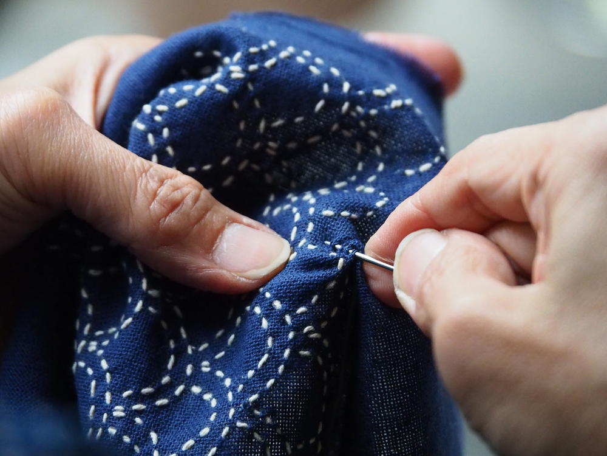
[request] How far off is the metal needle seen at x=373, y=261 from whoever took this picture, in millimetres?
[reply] 218 millimeters.
